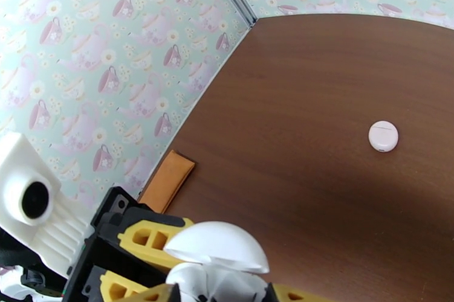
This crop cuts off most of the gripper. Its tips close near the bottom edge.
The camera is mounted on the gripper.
Is the closest approach of the TCP's axis to the open case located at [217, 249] within 3 cm? True or false?
=> True
How far must the fingertips go to be at the seated earbuds?
=> About 0.5 cm
How far must the end effector move forward until its tips are level with the open case?
=> About 1.5 cm
